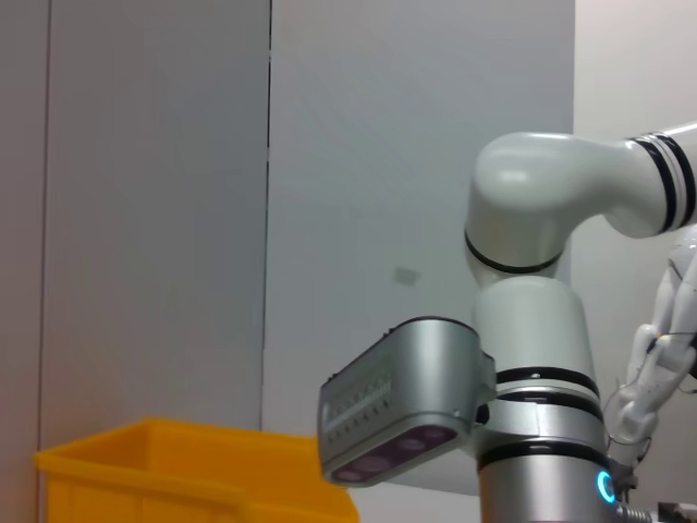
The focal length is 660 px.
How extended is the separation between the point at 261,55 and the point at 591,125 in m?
1.875

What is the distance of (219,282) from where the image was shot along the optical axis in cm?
81.0

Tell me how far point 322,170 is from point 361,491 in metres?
0.416

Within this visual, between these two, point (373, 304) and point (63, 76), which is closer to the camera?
point (63, 76)

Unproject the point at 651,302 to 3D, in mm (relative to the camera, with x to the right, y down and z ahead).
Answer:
(1130, 138, 2440)

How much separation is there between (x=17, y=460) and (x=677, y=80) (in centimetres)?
246.7

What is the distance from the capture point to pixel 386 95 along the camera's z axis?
2.873ft

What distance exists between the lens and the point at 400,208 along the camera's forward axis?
0.872 m

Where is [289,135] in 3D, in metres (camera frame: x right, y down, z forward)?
(-0.072, -0.177, 0.911)

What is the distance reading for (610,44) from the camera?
2.414 meters

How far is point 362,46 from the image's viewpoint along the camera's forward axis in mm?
884

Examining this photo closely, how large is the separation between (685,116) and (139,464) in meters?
2.351

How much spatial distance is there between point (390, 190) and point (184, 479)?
1.672 feet

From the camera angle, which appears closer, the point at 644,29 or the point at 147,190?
the point at 147,190

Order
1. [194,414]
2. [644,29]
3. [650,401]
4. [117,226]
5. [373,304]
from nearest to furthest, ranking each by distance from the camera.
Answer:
[117,226] → [194,414] → [373,304] → [650,401] → [644,29]

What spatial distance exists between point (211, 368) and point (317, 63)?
1.402 feet

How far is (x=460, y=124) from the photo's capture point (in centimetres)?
85.1

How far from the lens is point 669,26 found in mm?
2358

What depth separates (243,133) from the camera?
0.858 meters

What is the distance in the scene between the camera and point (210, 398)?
0.802 m

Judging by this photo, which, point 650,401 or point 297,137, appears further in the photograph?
point 650,401

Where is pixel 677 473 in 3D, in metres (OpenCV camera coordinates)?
(1.213, 0.755, 2.415)

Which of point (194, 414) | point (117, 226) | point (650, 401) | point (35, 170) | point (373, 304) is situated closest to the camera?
point (35, 170)
